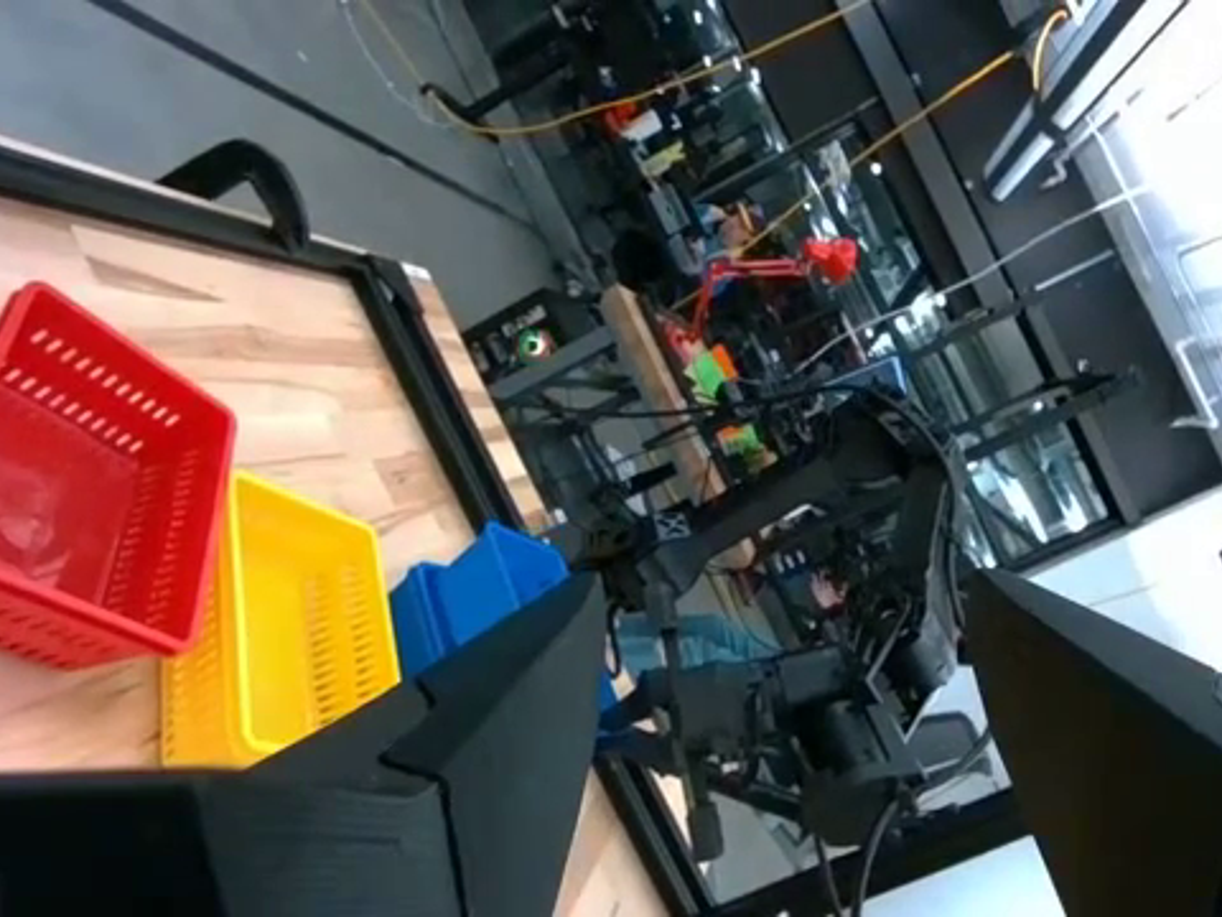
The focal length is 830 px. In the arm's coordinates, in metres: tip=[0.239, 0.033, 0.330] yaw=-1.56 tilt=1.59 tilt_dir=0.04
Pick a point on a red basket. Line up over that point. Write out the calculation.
Red basket: pixel (59, 487)
Going straight down, the gripper lands: left of the image
Offset right in the image ≈ -0.074 m (as if seen from straight overhead; perspective puts the point's pixel right of the landing spot)
Offset up in the image ≈ 0.275 m
Image right, in the arm's axes = (cos(yaw), sin(yaw)) = (cos(-1.56), sin(-1.56)) = (0.011, -1.000)
Image up, in the arm's axes = (-sin(yaw), cos(yaw)) = (1.000, 0.011)
Move = offset right · image right + offset up · image up = -0.074 · (0.011, -1.000) + 0.275 · (1.000, 0.011) = (0.274, 0.077) m
Target = tip + move = (0.239, 0.033) + (0.274, 0.077) = (0.513, 0.110) m
Length of the move = √(0.274² + 0.077²) = 0.285 m
Already lined up (within 0.02 m)? 0.285 ≥ 0.02, so no
